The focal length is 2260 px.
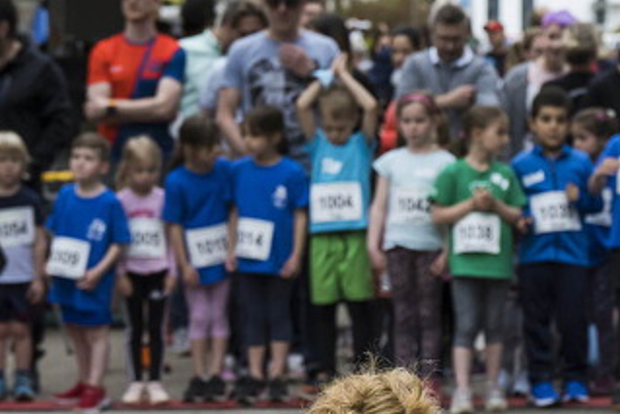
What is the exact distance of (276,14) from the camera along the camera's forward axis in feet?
48.0

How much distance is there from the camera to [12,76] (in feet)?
47.3

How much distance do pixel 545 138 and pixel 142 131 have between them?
12.5ft

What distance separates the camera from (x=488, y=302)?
42.0ft

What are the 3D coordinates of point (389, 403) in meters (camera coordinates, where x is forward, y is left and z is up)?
(3.42, -0.12, -0.30)

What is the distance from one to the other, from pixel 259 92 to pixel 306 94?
0.42 meters

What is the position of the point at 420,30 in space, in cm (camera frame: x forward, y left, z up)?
(1958, -96, 153)

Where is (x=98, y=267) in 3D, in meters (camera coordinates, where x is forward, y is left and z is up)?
(13.28, 1.23, -0.35)

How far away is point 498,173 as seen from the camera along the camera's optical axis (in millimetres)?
12681

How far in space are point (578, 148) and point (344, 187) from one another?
1586 mm

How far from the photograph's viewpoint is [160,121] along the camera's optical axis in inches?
612

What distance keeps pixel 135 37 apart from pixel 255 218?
2783mm

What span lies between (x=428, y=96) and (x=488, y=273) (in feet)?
3.92

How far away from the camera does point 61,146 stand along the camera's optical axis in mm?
14571

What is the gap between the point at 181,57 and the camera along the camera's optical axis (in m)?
15.6

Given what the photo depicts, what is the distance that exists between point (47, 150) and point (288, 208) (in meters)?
1.94

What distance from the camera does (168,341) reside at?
16922mm

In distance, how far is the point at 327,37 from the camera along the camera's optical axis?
15.8m
